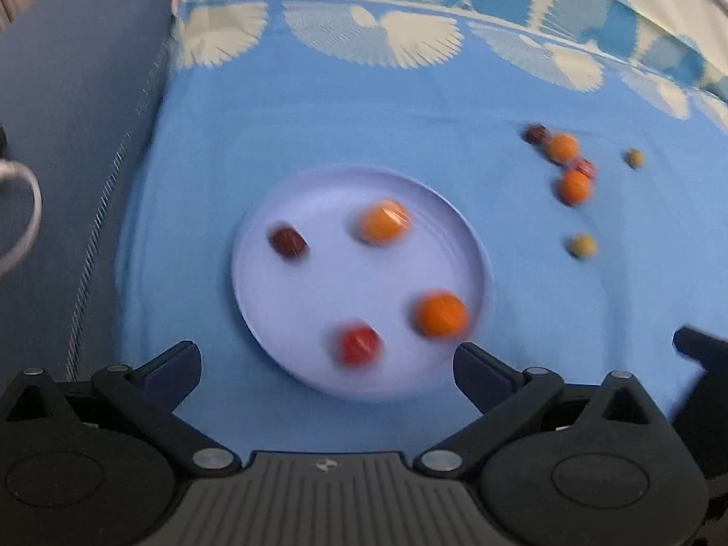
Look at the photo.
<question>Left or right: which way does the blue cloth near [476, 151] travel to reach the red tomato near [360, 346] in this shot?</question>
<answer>left</answer>
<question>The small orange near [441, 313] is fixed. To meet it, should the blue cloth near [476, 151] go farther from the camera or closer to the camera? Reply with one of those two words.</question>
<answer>closer</answer>
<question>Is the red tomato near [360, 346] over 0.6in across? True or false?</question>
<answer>True</answer>
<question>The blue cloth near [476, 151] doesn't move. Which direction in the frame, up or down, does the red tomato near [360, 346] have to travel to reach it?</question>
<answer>up</answer>
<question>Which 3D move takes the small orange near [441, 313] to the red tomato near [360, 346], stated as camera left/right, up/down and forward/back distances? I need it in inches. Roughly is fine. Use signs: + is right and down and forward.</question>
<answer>(-2, 1, -1)</answer>
